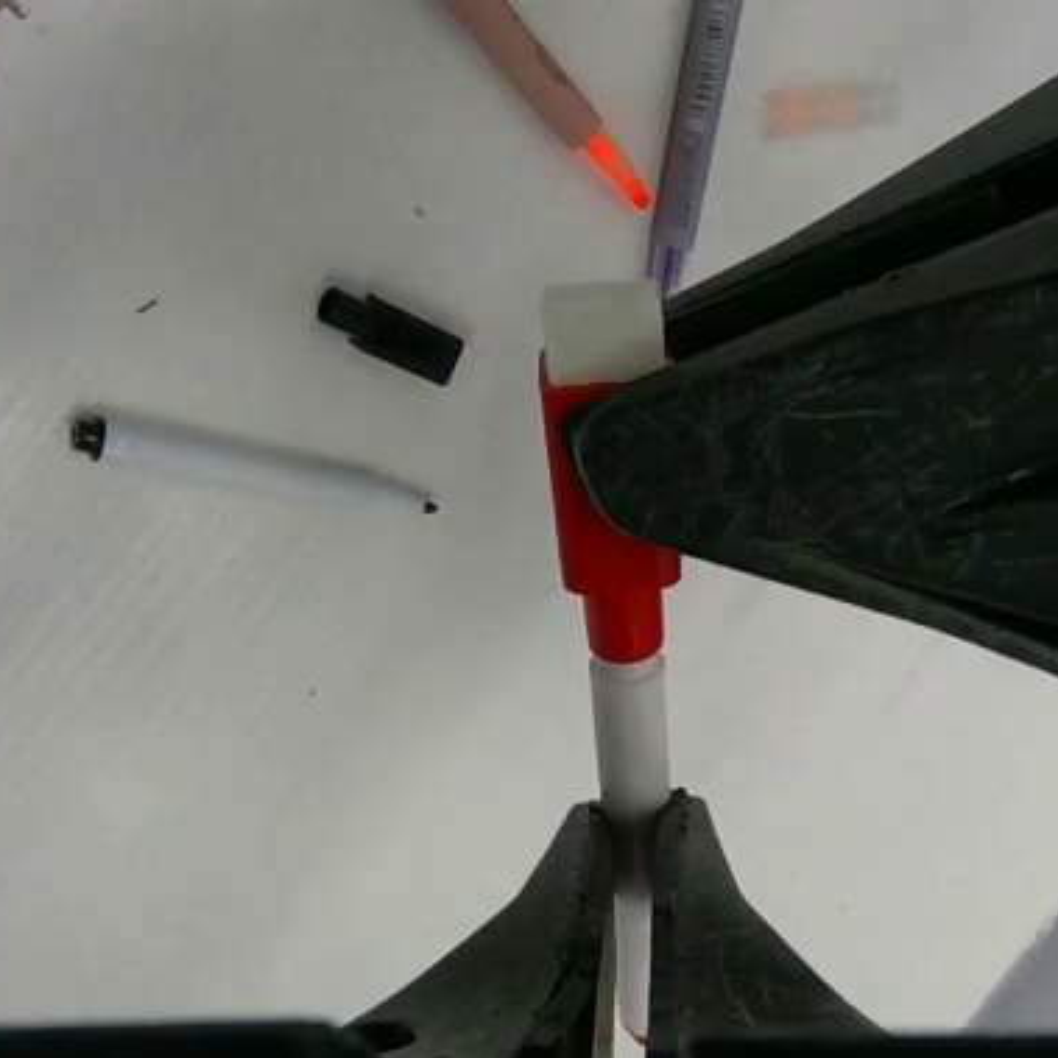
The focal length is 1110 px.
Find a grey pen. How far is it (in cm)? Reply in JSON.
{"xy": [688, 118], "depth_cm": 28.2}
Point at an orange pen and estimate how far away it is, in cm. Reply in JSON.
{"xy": [540, 82], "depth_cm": 25.6}
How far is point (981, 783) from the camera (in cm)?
53.0
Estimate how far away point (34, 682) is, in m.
0.257
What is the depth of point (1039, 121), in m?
0.116
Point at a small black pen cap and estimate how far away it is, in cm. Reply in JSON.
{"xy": [378, 328], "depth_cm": 25.7}
